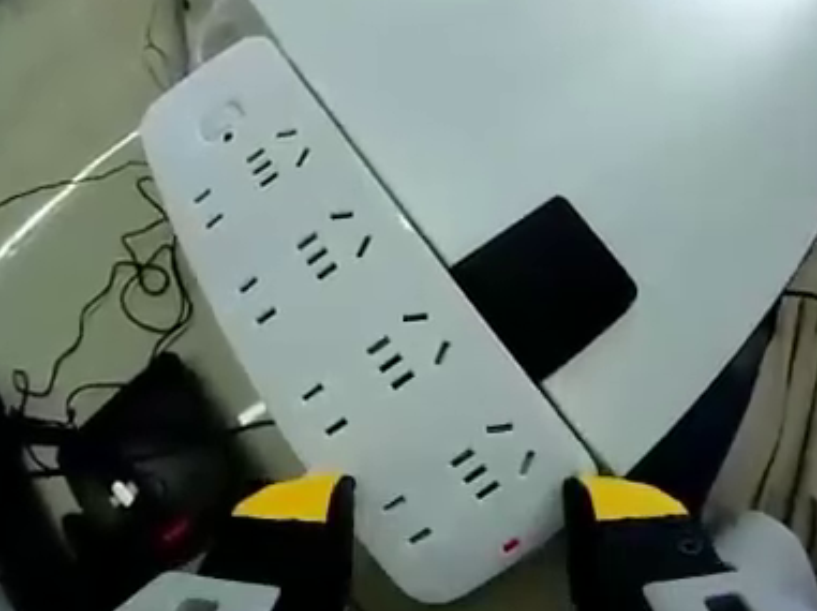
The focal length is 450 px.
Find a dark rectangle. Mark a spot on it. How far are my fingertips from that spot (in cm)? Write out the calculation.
Where the fingertips would meet: pixel (440, 442), depth ≈ 12.4 cm
Dark rectangle: pixel (545, 281), depth ≈ 15.7 cm
Ahead = object depth − fingertip depth = 15.7 − 12.4 = 3.3 cm
Right of the fingertips ≈ 3.7 cm
Down from the fingertips ≈ -4.6 cm
Straight-line distance = √(ahead² + right² + down²) = √(3.3² + 3.7² + (-4.6)²) = 6.8 cm
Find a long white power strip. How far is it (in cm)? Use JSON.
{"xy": [384, 378], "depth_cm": 13.2}
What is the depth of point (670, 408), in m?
0.148
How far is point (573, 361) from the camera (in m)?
0.151
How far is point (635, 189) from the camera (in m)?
0.176
